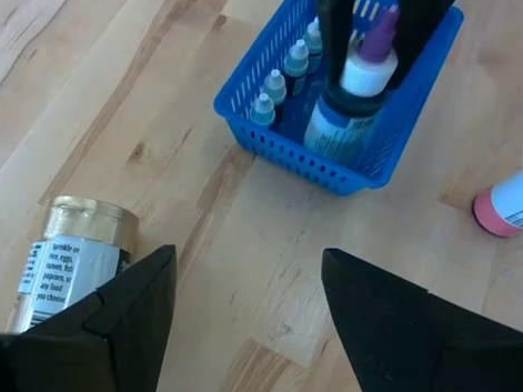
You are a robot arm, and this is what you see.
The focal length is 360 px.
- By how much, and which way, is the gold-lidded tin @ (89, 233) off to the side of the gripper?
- About 8 cm to the left.
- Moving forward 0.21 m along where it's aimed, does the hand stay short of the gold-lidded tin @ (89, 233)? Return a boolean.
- false
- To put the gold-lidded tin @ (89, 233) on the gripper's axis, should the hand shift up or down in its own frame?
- Move down.
